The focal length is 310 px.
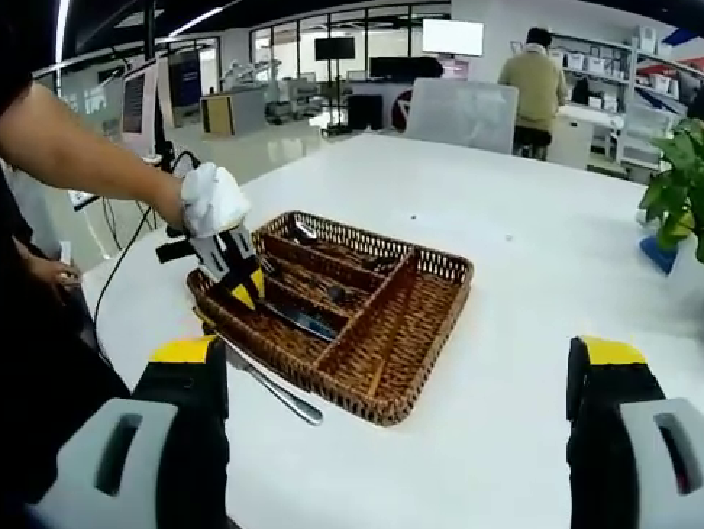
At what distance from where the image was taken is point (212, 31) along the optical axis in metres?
4.703

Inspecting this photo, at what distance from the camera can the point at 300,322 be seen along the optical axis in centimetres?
39.6

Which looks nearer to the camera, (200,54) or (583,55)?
(583,55)

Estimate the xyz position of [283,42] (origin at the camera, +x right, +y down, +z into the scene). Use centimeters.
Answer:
(-165.6, -461.5, 520.3)

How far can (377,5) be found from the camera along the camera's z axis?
4.371m

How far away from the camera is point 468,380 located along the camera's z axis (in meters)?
0.320

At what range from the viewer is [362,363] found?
0.350 metres

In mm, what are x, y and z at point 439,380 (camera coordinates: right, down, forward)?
(95, 137, 326)

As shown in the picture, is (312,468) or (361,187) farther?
(361,187)

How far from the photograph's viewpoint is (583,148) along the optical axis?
2.045 metres

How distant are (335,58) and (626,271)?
4.547 metres

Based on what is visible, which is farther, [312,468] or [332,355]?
[332,355]

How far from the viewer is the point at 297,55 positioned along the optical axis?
512.0 cm

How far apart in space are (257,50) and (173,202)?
7.139 metres

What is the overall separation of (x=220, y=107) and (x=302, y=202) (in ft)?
16.002

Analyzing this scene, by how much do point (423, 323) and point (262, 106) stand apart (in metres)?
5.416

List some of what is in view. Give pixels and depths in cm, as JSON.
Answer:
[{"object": "white counter", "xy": [533, 325], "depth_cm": 36.5}]

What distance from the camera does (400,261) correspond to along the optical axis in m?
0.466
